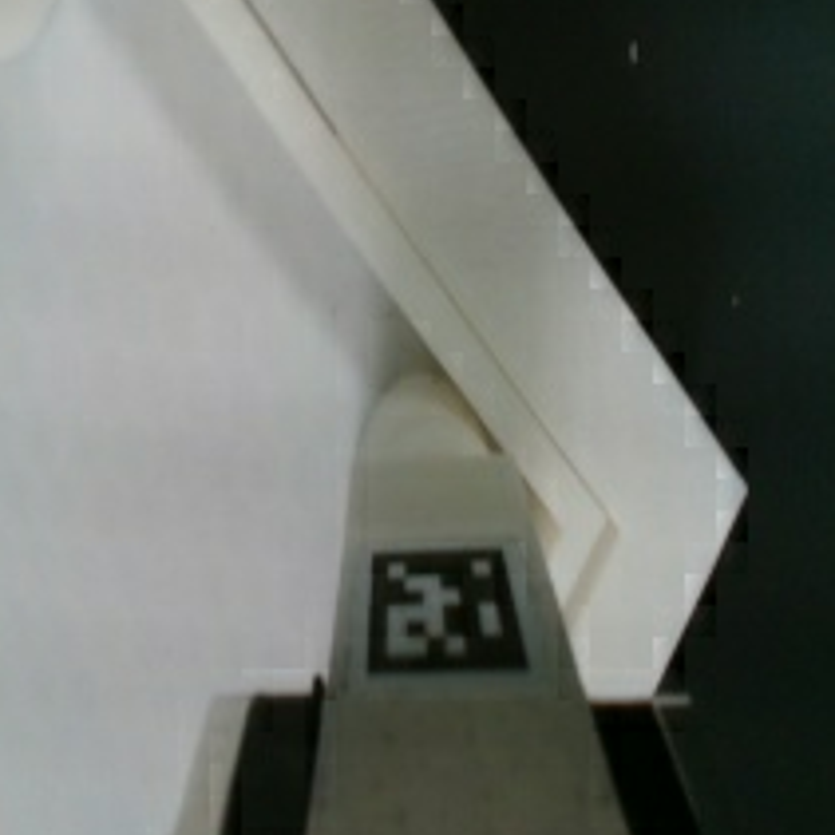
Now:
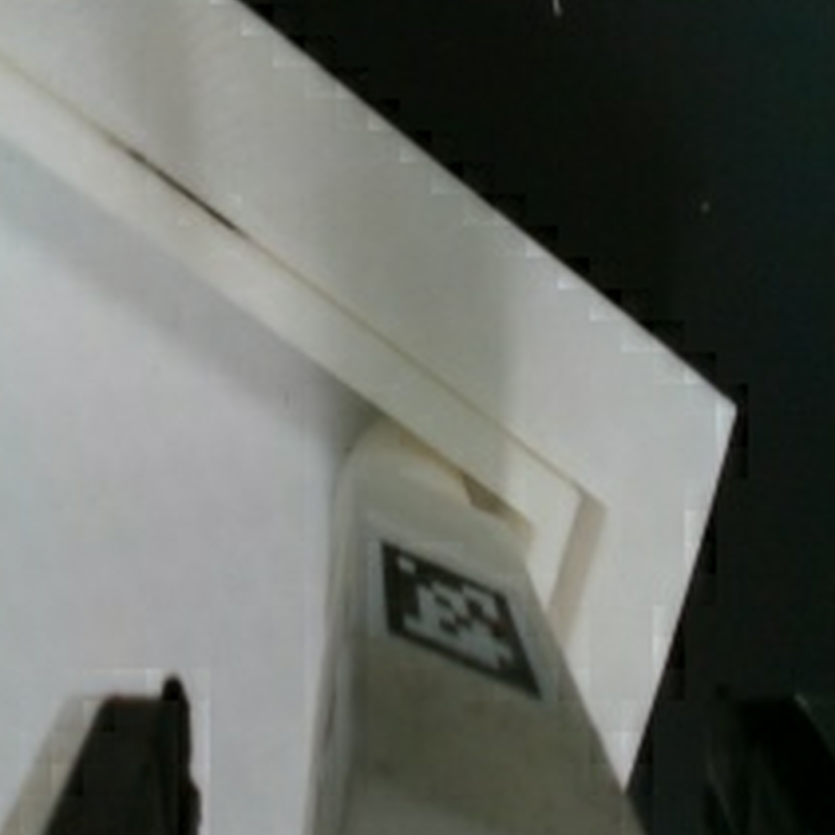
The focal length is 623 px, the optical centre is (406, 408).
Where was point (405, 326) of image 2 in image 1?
[471, 289]
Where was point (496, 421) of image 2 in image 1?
[540, 415]
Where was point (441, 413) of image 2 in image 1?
[490, 386]
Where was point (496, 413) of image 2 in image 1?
[541, 407]
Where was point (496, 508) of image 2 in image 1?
[525, 497]
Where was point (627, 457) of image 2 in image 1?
[651, 498]
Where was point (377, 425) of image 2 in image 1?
[412, 374]
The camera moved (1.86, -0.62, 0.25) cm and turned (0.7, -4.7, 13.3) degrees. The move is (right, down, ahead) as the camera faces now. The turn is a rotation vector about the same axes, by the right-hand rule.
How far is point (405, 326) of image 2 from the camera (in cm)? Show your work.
Match in image 1: (471, 289)
Lens distortion: small, but non-square pixels can throw off triangulation
Estimated depth ≈ 11.2 cm
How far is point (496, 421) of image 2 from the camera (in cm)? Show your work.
Match in image 1: (540, 415)
Lens distortion: small
With the camera's turn undone = (540, 415) rotated by (-0.7, 4.7, -13.3) degrees = (593, 385)
Disparity in x = 593 - 496 = 97 px
Pixels from centre = 593 - 406 = 187 px
Depth = (focal length × move right - pixels from centre × move ahead) / disparity = (623 × 1.86 - 187 × 0.25) / 97 = (1158.78 - 46.75) / 97 = 1112.03 / 97 = 11.5 cm
